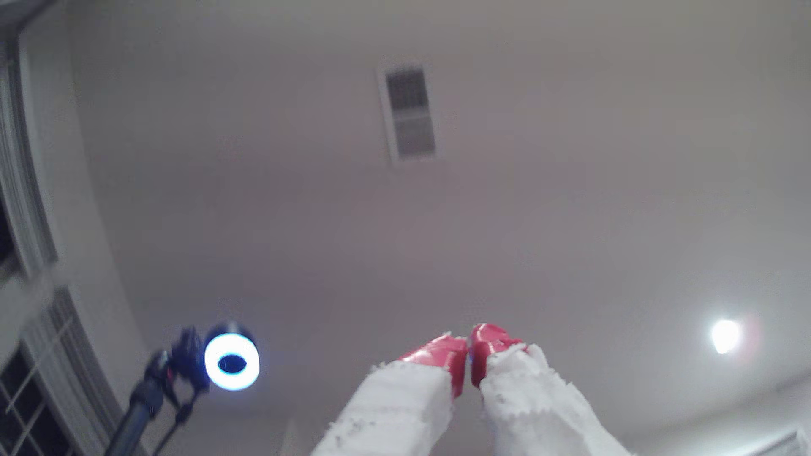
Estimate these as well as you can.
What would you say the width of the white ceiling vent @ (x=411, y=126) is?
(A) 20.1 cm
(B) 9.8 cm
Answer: B
